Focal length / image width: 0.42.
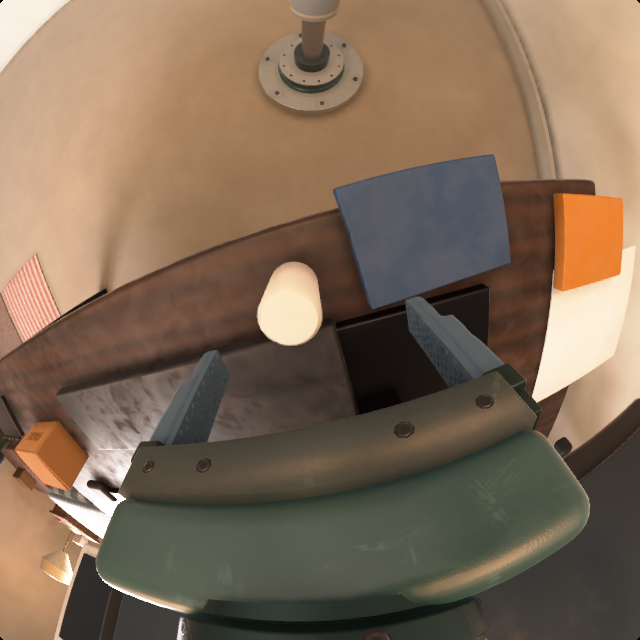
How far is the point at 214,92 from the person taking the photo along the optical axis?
0.724 meters

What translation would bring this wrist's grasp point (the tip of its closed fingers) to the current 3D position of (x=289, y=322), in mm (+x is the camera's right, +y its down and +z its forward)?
(-21, -10, 75)

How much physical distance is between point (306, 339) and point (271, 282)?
6.4cm

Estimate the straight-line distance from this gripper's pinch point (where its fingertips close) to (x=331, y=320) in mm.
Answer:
167

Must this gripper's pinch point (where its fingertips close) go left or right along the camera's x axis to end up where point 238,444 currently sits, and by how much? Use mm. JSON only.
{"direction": "left", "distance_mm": 17}

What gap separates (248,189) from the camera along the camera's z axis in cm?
90.9

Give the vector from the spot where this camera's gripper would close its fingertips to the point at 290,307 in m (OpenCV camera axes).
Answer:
(-0.020, -0.022, 0.069)

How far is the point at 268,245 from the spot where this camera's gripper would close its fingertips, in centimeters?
17.6

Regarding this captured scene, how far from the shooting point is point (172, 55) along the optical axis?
2.002 ft

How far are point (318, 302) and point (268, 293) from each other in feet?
0.139

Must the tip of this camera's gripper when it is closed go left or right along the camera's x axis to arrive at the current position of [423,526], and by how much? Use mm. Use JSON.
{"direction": "right", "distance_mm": 21}

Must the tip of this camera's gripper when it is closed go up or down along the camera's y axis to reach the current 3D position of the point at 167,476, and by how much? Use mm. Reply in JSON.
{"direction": "down", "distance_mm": 30}

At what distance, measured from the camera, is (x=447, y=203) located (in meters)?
0.255

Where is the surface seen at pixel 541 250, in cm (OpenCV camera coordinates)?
(33.1, -10.4, 30.2)

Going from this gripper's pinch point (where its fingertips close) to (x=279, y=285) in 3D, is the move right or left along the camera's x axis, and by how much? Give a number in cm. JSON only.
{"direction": "left", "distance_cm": 3.0}

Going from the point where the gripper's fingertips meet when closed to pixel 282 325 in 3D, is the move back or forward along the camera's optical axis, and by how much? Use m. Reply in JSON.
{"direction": "forward", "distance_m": 0.076}

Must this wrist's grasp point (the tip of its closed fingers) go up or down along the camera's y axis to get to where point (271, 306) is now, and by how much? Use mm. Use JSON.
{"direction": "up", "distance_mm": 23}

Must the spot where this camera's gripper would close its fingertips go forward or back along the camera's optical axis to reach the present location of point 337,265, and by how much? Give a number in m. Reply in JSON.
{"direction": "forward", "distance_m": 0.153}

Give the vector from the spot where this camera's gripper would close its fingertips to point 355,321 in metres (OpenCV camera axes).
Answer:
(0.046, -0.010, 0.168)

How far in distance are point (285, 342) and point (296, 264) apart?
0.317 ft
